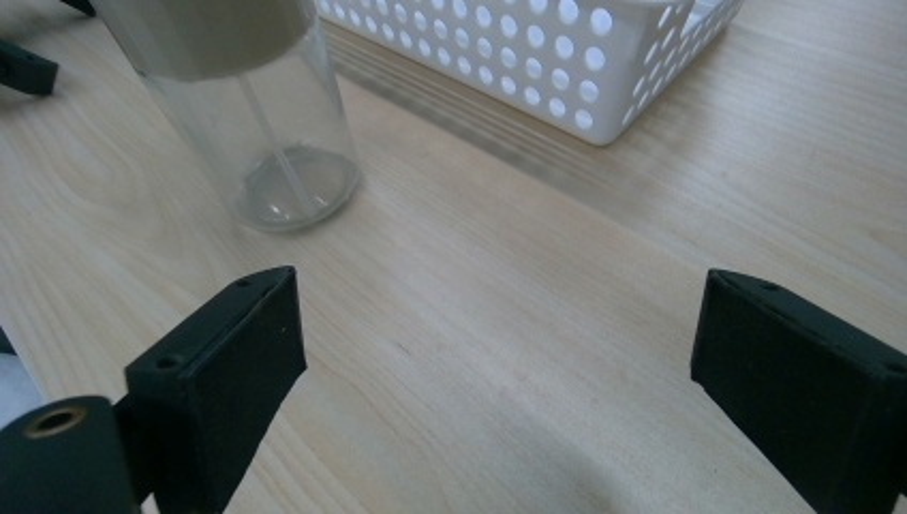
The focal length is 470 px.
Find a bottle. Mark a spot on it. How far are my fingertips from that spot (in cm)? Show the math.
Where the fingertips would meet: pixel (489, 284), depth ≈ 11.2 cm
Bottle: pixel (227, 56), depth ≈ 13.2 cm
Forward = object depth − fingertip depth = 13.2 − 11.2 = 2.0 cm
Right of the fingertips ≈ -7.3 cm
Down from the fingertips ≈ -6.4 cm
Total distance = √(forward² + right² + down²) = √(2.0² + (-7.3)² + (-6.4)²) = 9.9 cm
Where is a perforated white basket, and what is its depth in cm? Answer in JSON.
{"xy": [578, 58], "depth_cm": 18.8}
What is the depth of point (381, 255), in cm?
19.1
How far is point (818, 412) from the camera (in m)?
0.069
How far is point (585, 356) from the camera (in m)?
0.163
